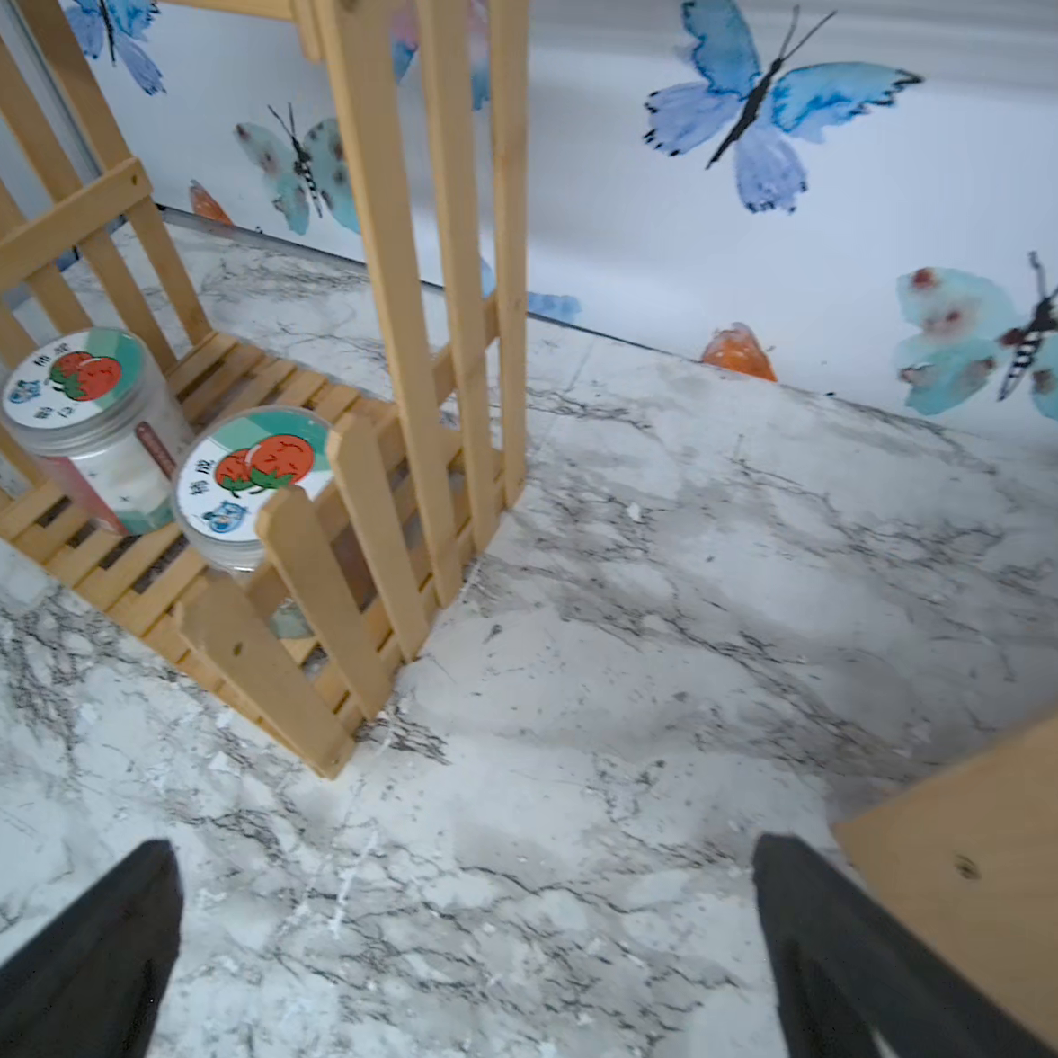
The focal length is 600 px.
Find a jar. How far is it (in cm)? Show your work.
Pixel: (93, 413)
Edge pixels: (51, 478), (166, 383)
Size in the image = √((166 - 51)² + (478 - 383)²) = 149 px
Real size ≈ 7.8 cm
Depth = focal length × real size / size in the image = 600 × 7.8 / 149 = 31.4 cm
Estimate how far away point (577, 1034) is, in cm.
24.9
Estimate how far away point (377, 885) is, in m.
0.283
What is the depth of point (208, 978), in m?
0.271
